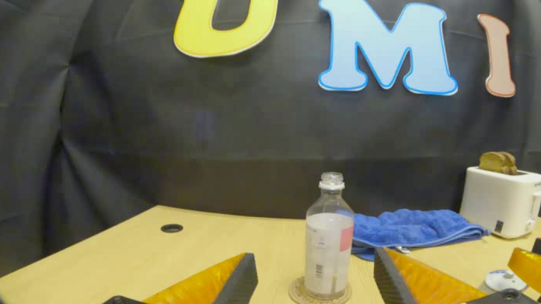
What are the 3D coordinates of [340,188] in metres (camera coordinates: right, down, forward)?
(0.086, 0.053, 0.295)

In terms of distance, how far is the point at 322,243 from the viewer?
11.13 inches

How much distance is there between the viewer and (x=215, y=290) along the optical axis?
10.1 cm

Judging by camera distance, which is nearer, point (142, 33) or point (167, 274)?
point (167, 274)

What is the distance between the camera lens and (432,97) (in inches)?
20.33

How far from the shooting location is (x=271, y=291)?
339 millimetres

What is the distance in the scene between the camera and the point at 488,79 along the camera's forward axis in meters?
0.48

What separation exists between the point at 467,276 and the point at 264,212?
1.725 feet

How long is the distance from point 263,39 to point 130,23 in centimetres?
51.9

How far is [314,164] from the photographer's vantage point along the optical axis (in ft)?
1.97

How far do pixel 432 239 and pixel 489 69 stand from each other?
1.942 feet

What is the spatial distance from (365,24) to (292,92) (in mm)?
280

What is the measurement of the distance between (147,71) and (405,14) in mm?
771

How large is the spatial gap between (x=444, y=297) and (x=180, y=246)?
0.53m

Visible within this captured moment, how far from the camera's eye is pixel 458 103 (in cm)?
50.7

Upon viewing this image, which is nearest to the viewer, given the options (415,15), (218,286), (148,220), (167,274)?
(218,286)

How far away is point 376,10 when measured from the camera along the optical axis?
508 millimetres

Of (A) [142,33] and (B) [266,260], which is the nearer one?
(B) [266,260]

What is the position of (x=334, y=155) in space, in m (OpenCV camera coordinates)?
(0.156, 0.011, 0.584)

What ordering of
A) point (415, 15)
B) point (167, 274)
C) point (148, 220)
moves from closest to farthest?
1. point (167, 274)
2. point (415, 15)
3. point (148, 220)

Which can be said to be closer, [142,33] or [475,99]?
[475,99]

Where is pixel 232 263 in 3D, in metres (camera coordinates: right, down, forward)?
(-0.024, 0.073, 0.128)

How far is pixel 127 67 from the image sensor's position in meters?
0.66
